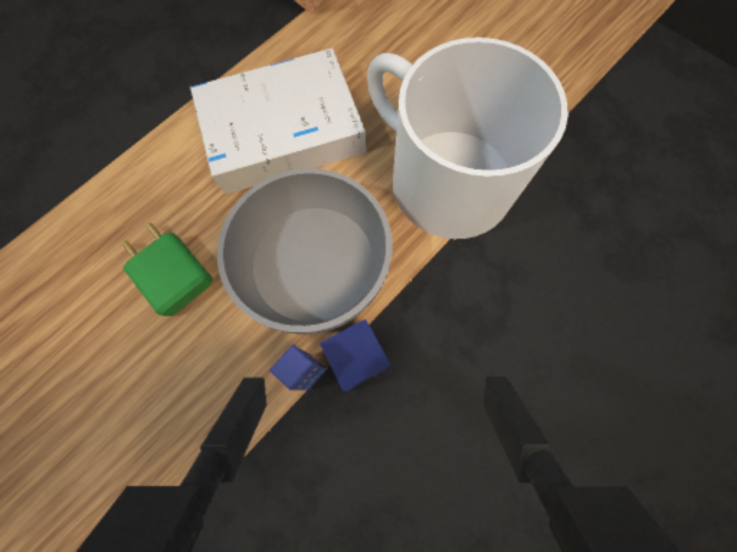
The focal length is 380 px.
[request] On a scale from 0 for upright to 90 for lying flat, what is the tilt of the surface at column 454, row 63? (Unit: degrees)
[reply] 0
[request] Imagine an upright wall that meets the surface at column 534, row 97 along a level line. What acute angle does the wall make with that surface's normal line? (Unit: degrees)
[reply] 90
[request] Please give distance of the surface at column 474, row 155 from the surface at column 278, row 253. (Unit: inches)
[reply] 6.1
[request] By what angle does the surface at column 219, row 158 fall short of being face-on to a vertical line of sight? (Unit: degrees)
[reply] 0
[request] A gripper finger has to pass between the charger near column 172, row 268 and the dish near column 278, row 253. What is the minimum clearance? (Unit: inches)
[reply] 0.7
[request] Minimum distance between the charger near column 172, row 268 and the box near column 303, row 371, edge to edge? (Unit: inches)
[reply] 3.1
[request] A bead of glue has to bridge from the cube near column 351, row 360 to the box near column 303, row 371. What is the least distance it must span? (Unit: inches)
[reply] 0.2
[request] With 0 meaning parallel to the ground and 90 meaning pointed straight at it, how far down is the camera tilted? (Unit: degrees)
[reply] 73
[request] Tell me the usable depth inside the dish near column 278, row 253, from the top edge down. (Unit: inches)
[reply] 1.2
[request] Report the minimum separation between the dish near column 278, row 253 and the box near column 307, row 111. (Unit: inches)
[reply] 0.8
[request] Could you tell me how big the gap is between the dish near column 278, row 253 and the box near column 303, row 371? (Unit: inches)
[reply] 0.3
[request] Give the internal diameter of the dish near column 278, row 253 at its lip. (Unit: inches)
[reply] 3.7
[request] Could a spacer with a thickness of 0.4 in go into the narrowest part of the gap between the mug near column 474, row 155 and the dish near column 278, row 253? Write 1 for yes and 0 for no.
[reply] 1
